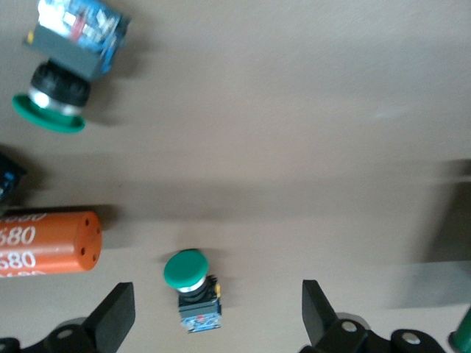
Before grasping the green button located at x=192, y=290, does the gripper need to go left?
Yes.
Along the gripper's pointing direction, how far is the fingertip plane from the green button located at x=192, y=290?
0.07 m.
